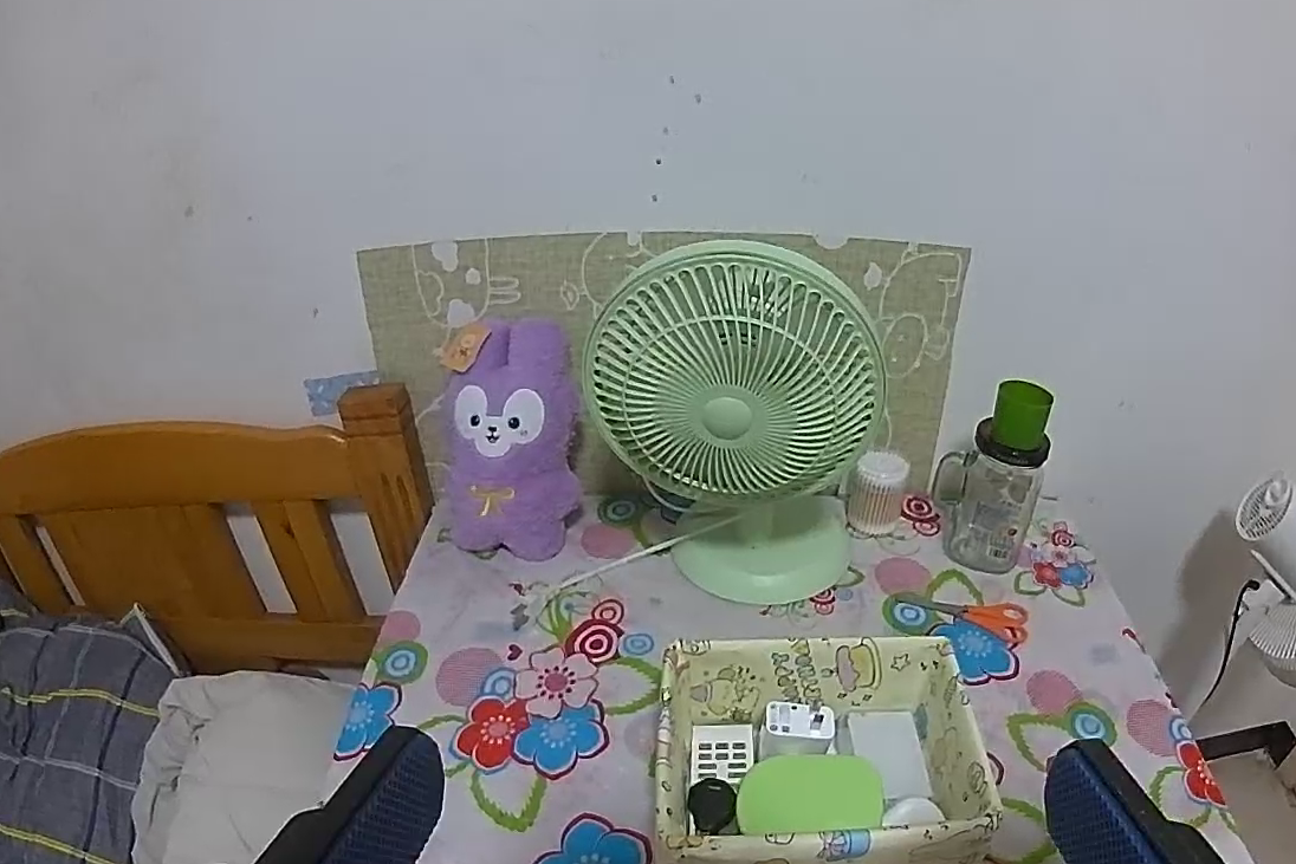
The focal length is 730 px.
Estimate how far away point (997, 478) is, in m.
0.638
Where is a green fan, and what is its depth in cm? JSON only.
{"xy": [733, 368], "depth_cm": 47.0}
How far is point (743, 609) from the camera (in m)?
0.648
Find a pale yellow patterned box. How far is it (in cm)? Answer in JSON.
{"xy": [714, 682], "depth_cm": 49.7}
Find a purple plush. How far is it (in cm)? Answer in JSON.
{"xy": [510, 410], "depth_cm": 63.7}
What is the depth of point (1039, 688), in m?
0.575
